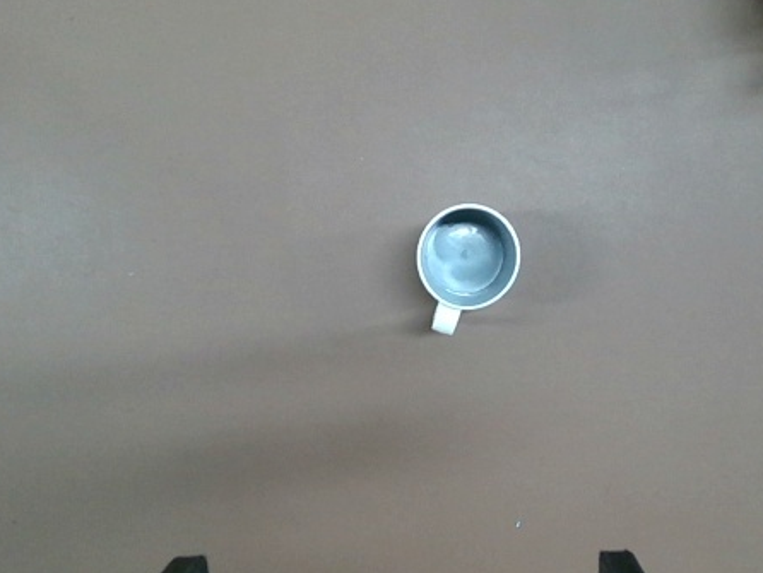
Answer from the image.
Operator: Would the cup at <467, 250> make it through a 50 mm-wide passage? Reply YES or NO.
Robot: NO
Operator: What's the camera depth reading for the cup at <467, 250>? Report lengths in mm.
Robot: 610 mm
